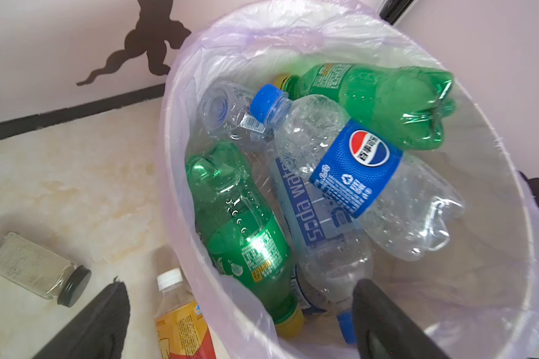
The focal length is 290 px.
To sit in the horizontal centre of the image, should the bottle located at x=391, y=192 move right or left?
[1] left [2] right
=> 1
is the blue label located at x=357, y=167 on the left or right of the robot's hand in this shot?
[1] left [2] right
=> 2
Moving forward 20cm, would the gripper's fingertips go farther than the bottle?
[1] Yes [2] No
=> 1
